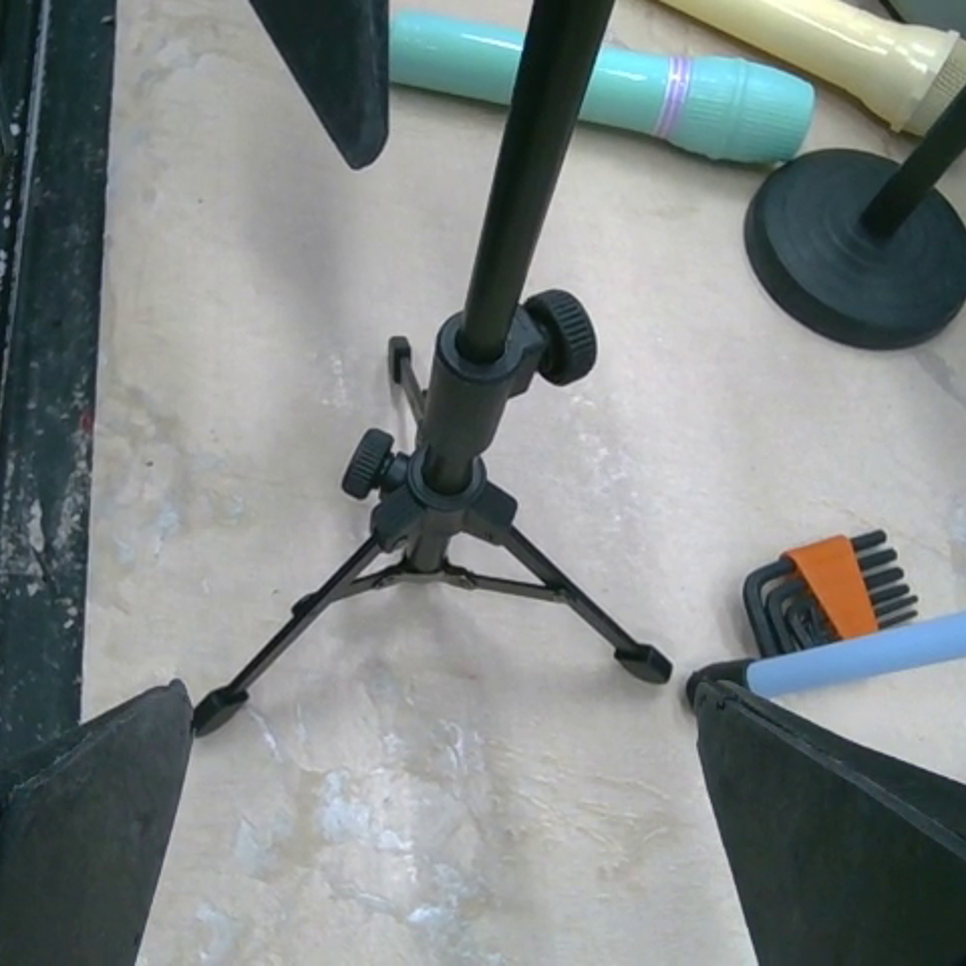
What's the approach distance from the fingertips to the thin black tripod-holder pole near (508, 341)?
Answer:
2.9 inches
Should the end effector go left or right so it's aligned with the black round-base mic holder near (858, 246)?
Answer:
right
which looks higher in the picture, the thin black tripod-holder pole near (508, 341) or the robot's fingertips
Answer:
the thin black tripod-holder pole near (508, 341)
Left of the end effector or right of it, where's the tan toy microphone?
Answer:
right
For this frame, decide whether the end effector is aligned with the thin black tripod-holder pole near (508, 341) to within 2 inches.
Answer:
yes
